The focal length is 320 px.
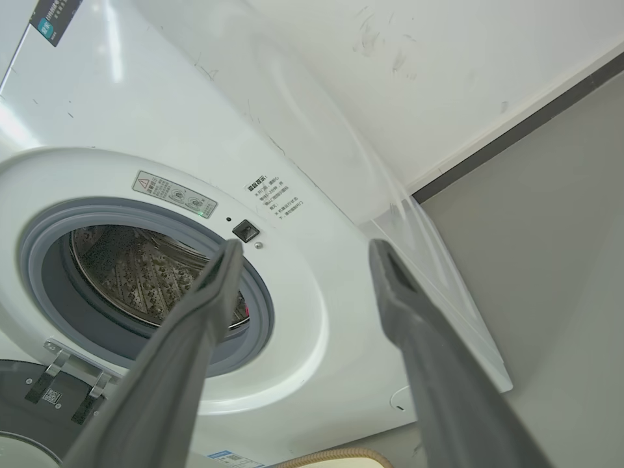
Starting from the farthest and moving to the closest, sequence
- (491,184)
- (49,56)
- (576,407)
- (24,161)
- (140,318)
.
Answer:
1. (491,184)
2. (140,318)
3. (576,407)
4. (24,161)
5. (49,56)

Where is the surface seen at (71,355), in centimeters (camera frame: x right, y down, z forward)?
(-38.9, 19.7, 49.6)

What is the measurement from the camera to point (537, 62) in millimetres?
741

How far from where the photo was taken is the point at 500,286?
25.11 inches

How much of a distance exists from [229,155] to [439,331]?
241 mm

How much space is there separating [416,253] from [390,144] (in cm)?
49.2

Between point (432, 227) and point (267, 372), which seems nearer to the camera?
point (267, 372)

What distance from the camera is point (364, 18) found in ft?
2.337

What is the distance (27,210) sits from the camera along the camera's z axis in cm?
34.0

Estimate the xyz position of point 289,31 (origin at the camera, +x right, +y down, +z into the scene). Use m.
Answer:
(-0.052, -0.471, 0.731)

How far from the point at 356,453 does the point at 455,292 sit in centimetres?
29.7

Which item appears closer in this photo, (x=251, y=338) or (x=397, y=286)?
(x=397, y=286)

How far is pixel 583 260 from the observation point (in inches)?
22.04

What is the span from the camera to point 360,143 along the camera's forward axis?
0.691m

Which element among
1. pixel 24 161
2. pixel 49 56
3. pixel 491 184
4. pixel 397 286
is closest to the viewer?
pixel 397 286

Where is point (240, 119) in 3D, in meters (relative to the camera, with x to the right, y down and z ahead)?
(-0.059, -0.094, 0.258)

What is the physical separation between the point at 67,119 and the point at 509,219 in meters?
0.801

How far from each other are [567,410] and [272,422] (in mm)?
455

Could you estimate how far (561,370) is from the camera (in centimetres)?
48.0

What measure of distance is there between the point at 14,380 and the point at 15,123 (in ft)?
1.299

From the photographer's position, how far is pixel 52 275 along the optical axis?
430mm

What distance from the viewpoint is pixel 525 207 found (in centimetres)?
71.5

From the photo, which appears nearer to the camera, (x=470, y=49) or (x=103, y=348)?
(x=103, y=348)
